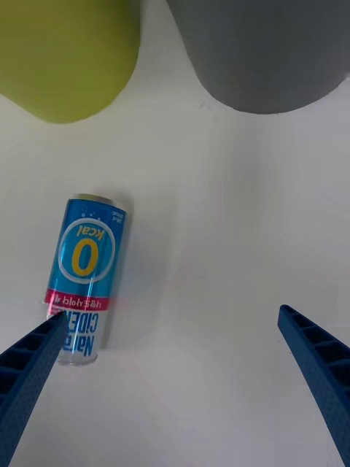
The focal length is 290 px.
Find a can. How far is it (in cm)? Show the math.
Location: (82, 275)
Edge pixels: (64, 364), (100, 198)
Size in the image = √((100 - 64)² + (364 - 198)²) = 170 px
True size ≈ 13.1 cm
Depth = focal length × true size / size in the image = 290 × 13.1 / 170 = 22.3 cm
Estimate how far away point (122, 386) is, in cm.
24.8
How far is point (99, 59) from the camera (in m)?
0.253
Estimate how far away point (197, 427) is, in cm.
22.7
